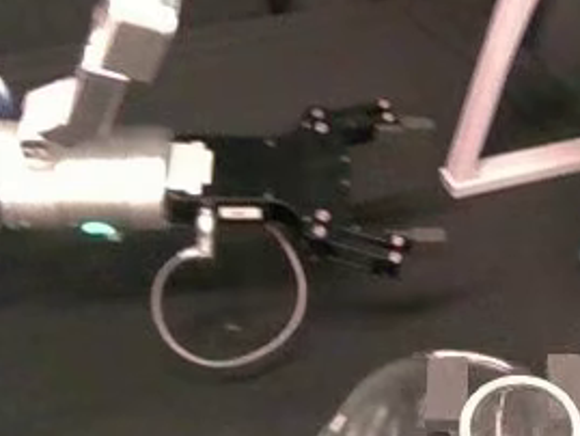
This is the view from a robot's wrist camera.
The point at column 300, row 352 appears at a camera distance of 20.8 inches.
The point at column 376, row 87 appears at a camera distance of 30.2 inches.
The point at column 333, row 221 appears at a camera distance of 18.2 inches.
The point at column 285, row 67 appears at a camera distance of 31.7 inches.
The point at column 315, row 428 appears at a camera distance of 19.0 inches.
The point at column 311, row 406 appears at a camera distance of 19.5 inches.
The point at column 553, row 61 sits 37.9 inches from the camera.
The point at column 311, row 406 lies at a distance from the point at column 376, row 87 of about 14.1 inches.
